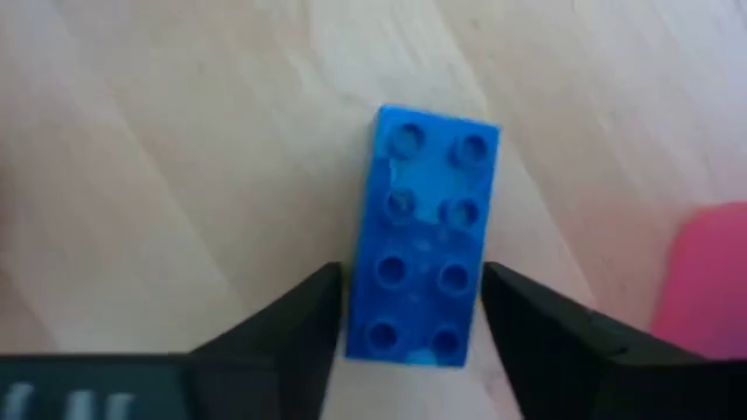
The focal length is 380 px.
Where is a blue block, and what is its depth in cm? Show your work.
Pixel: (418, 260)
Edges: (403, 361), (440, 116)
Apparent size = √((440 - 403)² + (361 - 116)²) = 248 px
Actual size ≈ 6.1 cm
Distance = focal length · actual size / apparent size = 380 · 6.1 / 248 = 9.3 cm
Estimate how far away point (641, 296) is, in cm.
12.2
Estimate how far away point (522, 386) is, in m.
0.082
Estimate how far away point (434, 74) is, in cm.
11.2
